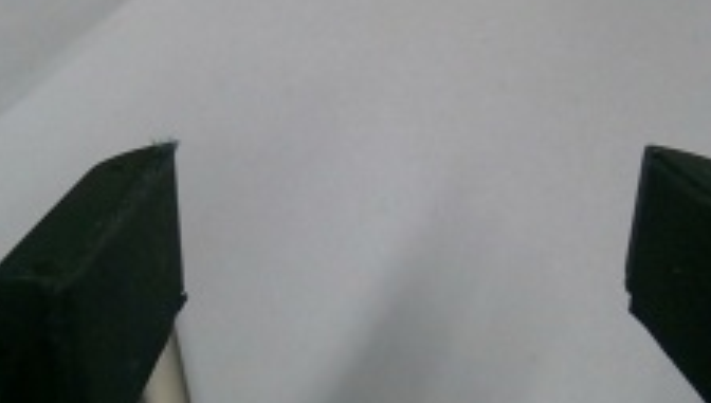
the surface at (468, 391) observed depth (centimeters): 17.0
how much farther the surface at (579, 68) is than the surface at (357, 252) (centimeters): 5.1
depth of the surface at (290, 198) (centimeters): 19.2
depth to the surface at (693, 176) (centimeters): 8.7
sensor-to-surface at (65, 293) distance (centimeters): 6.6
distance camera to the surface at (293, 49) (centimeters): 22.4
